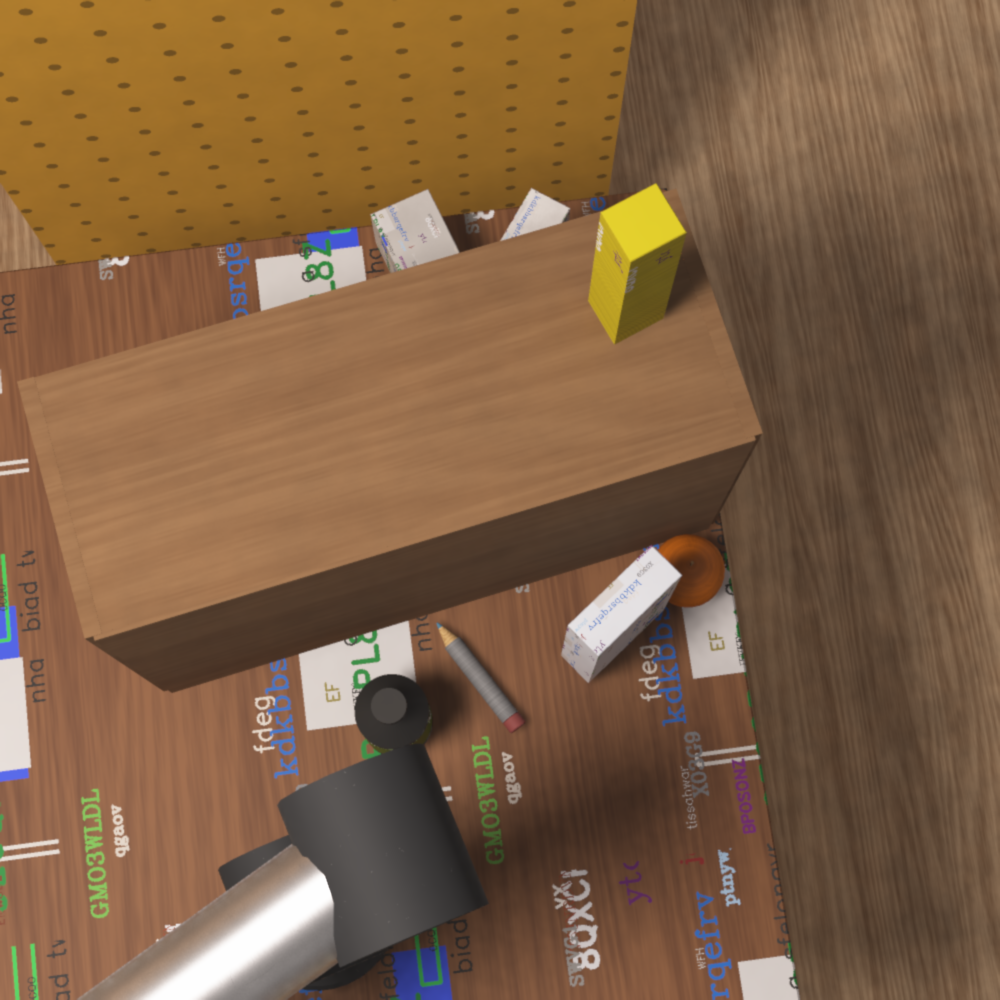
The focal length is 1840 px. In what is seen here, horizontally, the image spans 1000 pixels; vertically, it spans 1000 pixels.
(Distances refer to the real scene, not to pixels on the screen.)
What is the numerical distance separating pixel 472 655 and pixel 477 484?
327mm

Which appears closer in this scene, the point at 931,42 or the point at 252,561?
the point at 252,561

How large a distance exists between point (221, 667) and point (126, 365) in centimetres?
34.1

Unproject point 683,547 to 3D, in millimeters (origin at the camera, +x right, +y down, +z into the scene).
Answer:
(165, 43, 1662)

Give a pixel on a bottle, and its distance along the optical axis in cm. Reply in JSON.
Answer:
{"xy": [393, 713], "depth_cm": 155.3}

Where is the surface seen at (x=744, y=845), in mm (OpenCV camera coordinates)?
(220, 311, 1661)

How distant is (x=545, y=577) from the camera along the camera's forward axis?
1708 millimetres

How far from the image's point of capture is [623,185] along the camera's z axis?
8.723 feet

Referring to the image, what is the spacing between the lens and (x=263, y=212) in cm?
233.0

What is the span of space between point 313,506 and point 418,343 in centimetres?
15.0

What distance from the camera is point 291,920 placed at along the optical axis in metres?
1.17

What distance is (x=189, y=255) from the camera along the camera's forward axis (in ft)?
5.86

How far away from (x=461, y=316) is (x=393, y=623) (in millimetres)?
378

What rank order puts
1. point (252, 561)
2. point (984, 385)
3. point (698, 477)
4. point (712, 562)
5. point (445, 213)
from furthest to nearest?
point (984, 385), point (445, 213), point (712, 562), point (698, 477), point (252, 561)

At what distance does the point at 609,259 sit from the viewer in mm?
1293

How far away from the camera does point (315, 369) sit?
4.646ft

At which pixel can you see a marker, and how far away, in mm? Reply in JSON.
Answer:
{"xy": [481, 680], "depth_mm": 1676}

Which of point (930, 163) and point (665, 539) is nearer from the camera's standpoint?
point (665, 539)

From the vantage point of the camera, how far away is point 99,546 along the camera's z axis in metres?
1.39
